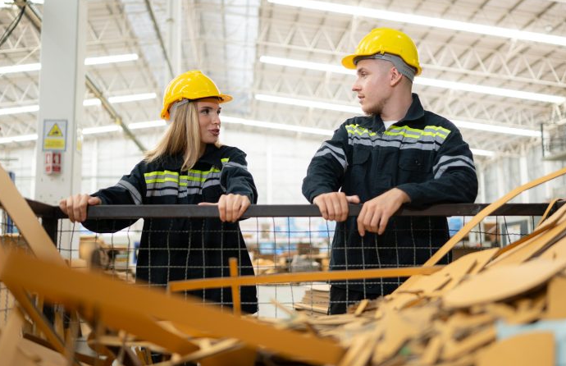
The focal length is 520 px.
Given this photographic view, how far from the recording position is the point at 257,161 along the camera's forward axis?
24.6 meters

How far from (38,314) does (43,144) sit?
3.18 m

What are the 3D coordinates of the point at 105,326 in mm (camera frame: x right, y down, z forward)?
(-371, 299, 1086)

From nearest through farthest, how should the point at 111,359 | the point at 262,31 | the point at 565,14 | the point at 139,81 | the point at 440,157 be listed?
the point at 111,359
the point at 440,157
the point at 565,14
the point at 262,31
the point at 139,81

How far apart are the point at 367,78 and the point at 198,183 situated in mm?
989

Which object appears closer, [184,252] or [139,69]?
[184,252]

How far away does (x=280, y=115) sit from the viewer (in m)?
23.4

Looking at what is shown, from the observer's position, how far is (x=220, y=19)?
1562cm

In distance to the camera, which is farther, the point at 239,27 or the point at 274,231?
the point at 239,27

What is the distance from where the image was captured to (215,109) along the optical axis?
9.19 ft

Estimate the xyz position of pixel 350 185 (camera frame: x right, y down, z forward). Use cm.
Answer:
(31, 1, 239)

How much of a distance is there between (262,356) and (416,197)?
39.0 inches

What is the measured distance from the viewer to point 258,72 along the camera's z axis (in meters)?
18.9

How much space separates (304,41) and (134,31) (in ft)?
15.8

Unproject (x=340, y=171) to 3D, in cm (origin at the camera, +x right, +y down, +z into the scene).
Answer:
(26, -5, 236)

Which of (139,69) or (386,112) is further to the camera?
(139,69)

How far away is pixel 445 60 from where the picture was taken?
1550cm

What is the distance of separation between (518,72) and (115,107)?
14221mm

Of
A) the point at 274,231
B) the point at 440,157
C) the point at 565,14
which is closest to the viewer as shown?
the point at 274,231

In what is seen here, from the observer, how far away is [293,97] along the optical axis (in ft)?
60.4

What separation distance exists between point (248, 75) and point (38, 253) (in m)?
18.5

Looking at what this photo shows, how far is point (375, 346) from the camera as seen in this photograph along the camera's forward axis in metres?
0.87

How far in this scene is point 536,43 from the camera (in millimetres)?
13438
